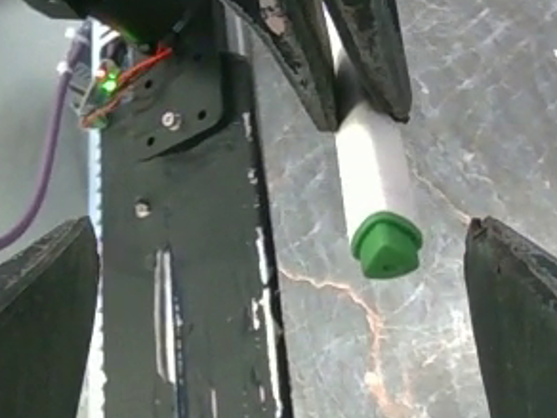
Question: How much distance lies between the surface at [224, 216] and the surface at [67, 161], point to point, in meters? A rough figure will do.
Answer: 0.15 metres

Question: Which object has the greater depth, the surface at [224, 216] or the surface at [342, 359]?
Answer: The surface at [224, 216]

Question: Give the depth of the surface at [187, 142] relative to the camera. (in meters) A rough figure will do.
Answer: 0.47 metres

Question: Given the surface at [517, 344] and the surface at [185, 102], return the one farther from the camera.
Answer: The surface at [185, 102]

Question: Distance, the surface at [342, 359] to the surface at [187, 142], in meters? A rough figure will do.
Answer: 0.16 metres

